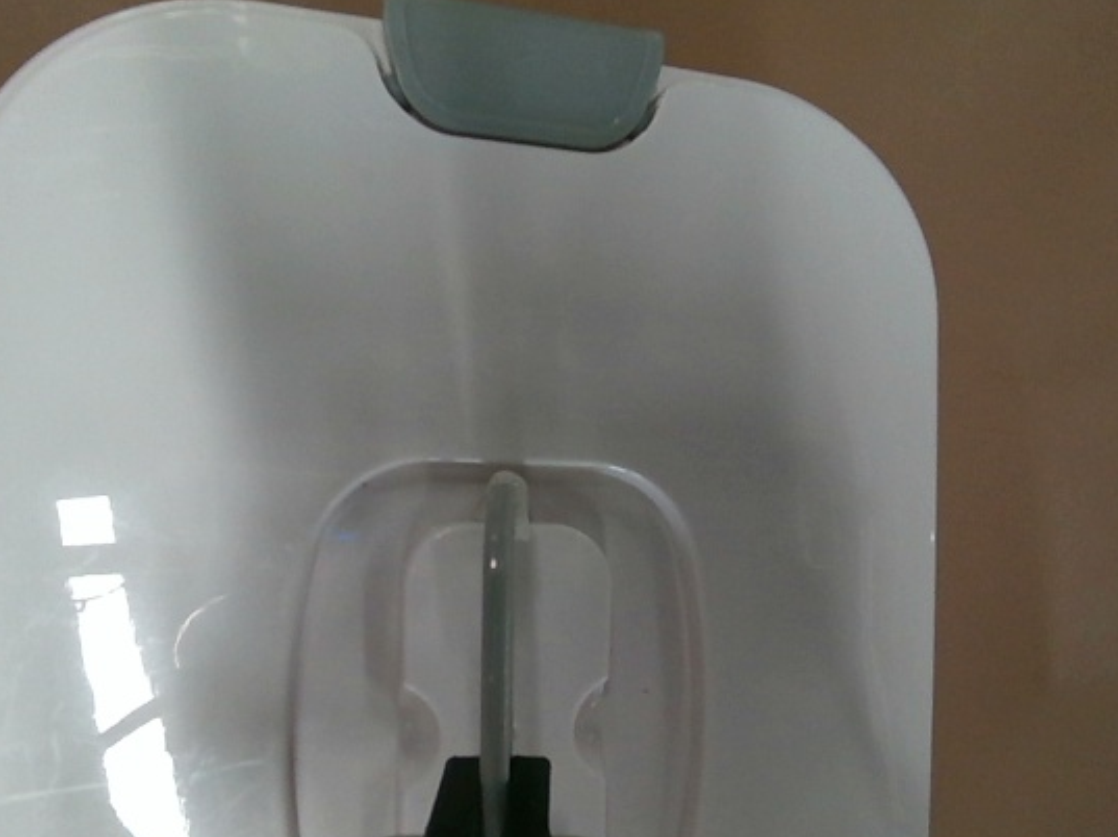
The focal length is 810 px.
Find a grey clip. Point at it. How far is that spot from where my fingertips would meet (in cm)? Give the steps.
Where the fingertips would meet: at (494, 807), depth ≈ 16.4 cm
Grey clip: at (490, 71), depth ≈ 18.2 cm
Ahead = object depth - fingertip depth = 18.2 - 16.4 = 1.8 cm
Right of the fingertips ≈ -0.2 cm
Down from the fingertips ≈ -16.0 cm
Total distance = √(ahead² + right² + down²) = √(1.8² + (-0.2)² + (-16.0)²) = 16.1 cm
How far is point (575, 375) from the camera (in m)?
0.198
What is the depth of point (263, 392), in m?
0.186
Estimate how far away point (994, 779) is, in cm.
41.5
